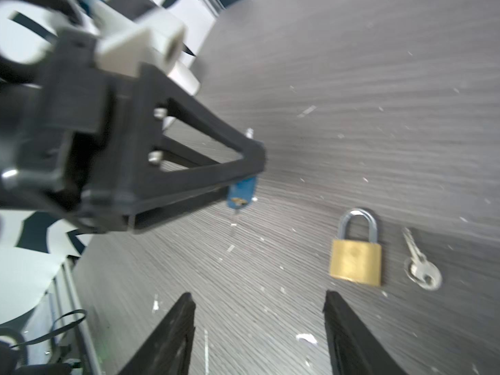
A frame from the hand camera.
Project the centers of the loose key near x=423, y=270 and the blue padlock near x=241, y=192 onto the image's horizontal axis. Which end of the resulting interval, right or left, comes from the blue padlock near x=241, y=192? left
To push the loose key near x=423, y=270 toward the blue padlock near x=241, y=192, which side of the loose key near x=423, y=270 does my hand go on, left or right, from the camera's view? right
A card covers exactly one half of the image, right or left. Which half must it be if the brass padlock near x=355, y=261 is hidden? right
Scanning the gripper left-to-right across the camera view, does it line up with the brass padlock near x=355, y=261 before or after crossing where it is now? after
